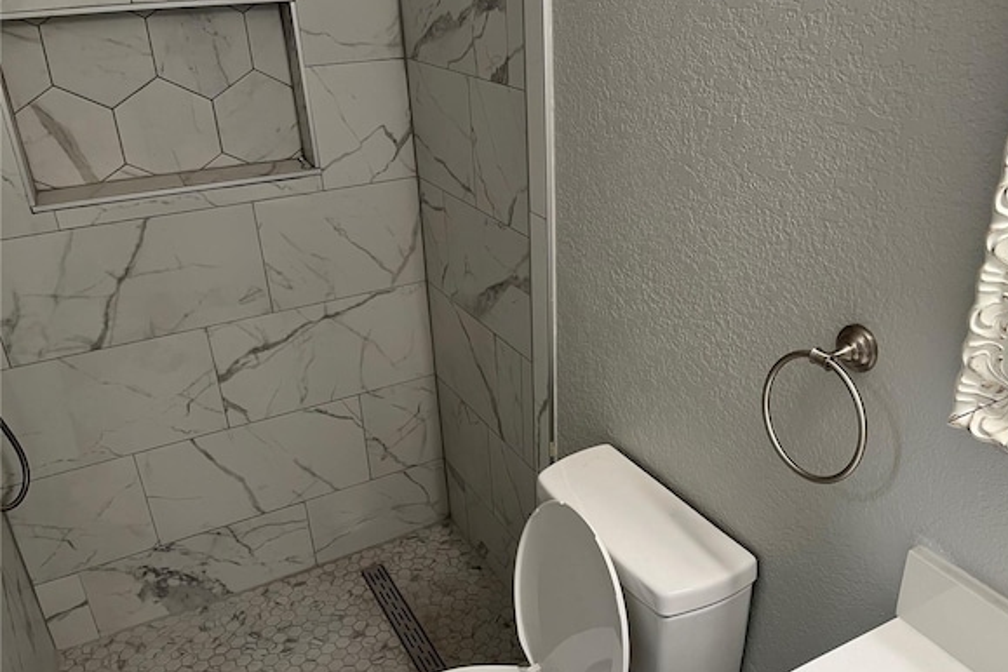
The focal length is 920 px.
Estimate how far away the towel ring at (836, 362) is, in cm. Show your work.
Edges: (843, 326), (842, 480)
Physical size ~ 17.6 cm
Apparent size = sqrt((843 - 842)**2 + (480 - 326)**2) = 154 px
Depth = focal length * physical size / apparent size = 920 * 17.6 / 154 = 105.1 cm
